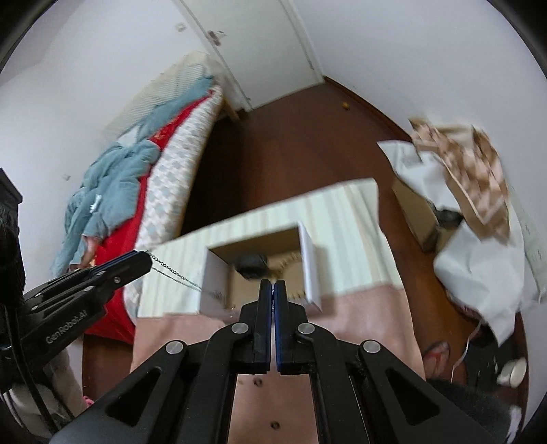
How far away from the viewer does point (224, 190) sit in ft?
4.404

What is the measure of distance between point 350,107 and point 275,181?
0.898 meters

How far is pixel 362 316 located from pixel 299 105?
1886 millimetres

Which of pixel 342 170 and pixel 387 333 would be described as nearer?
pixel 387 333

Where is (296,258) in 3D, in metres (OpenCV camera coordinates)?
(0.041, 0.044, 0.354)

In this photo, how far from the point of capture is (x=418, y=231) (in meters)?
0.590

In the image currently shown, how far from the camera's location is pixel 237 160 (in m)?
1.490

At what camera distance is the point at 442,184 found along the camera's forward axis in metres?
0.529

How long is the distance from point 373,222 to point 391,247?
443 millimetres

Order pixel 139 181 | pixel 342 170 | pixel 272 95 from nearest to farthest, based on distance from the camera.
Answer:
pixel 139 181 → pixel 342 170 → pixel 272 95

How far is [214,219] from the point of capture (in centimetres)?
121.6

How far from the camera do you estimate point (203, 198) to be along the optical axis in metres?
1.392

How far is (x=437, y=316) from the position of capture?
500mm

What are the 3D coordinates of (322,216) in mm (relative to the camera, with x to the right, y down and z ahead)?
(93, -30, 384)

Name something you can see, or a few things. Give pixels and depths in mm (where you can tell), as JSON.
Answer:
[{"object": "black smartwatch", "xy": [251, 263], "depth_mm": 324}, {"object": "wooden bead bracelet", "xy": [287, 261]}, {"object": "pink mat", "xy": [359, 328], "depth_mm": 255}]

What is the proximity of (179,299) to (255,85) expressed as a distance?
85.42 inches

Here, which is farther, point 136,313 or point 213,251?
point 136,313

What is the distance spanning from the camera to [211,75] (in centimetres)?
150.9
